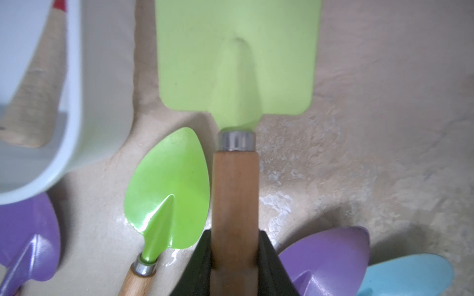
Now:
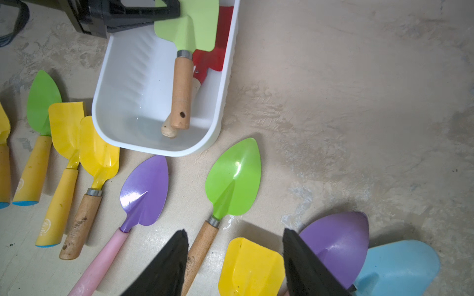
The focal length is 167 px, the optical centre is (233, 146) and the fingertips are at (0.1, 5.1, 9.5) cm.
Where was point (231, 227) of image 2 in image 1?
[177, 262]
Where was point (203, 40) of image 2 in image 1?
out of view
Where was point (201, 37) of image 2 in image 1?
out of view
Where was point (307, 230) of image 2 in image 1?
[287, 254]
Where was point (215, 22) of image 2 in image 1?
out of view
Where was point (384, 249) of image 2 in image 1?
[386, 267]
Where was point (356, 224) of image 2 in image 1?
[353, 243]
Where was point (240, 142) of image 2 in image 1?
[171, 136]
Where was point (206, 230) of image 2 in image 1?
[130, 285]
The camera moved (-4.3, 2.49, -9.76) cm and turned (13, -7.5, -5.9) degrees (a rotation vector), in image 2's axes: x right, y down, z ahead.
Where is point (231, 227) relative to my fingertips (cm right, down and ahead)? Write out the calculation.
In image 1: (177, 262)
Lens distortion: small
Corrected for the turn = (177, 262) rotated by (-13, 7.5, 5.9) degrees = (176, 315)
Parallax in y = 315 − 227 = 88 px
Pixels from centre = 315 − 146 = 169 px
Depth = (focal length × move down − pixels from centre × move ahead) / parallax = (167 × 2.49 − 169 × (-9.76)) / 88 = (415.83 − (-1649.44)) / 88 = 2065.27 / 88 = 23.5 cm
Right of the camera ≈ -0.3 cm
Down from the camera ≈ 10.6 cm
From the fingertips = (right, down, depth) − fingertips = (-0.3, 10.6, 23.5) − (0.1, 5.1, 9.5) = (-0.4, 5.5, 14.0) cm
Between the fingers? no
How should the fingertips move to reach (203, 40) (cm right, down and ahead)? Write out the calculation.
In image 1: out of view, so can't triangulate
Depth ≈ 21.9 cm
Right of the camera ≈ -4.0 cm
Down from the camera ≈ -13.0 cm
From the fingertips = (right, down, depth) − fingertips = (-4.0, -13.0, 21.9) − (0.1, 5.1, 9.5) = (-4.1, -18.1, 12.4) cm
Between the fingers? no
